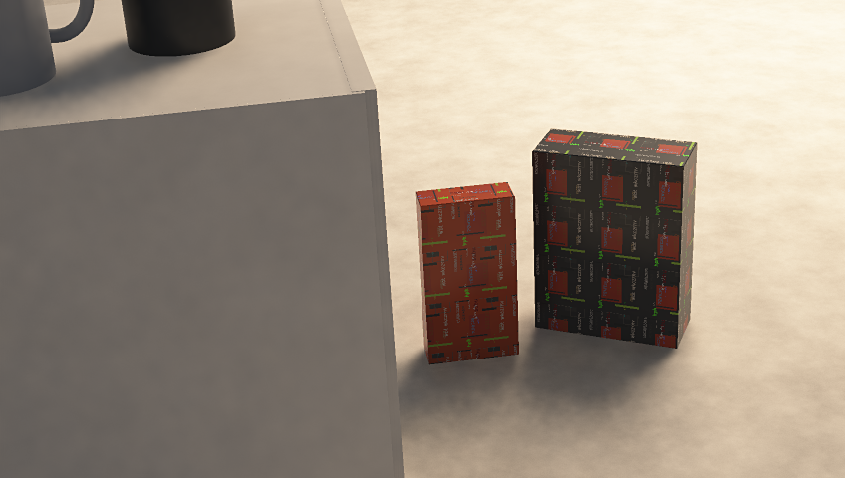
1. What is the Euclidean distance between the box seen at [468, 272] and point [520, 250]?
0.28 m
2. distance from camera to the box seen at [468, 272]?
1.38 m
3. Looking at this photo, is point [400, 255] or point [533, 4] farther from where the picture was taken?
Point [533, 4]
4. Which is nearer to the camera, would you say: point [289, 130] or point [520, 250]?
Point [289, 130]
